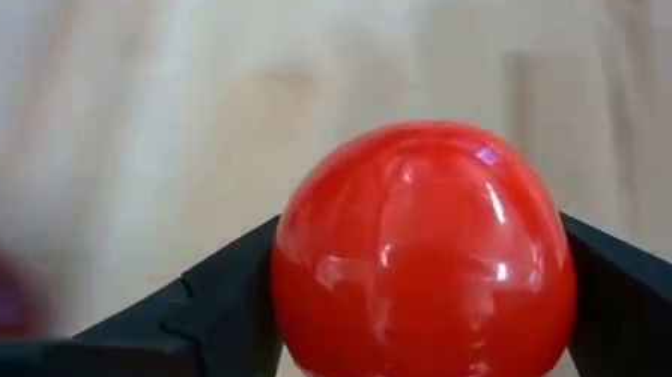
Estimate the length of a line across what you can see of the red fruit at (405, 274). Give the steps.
Actual span ≈ 5.0 cm
Edge pixels: (272, 274), (573, 274)
Span in the image = 573 - 272 = 301 px
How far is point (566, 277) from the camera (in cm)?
7.9
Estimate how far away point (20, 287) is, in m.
0.179
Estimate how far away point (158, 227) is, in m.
0.210
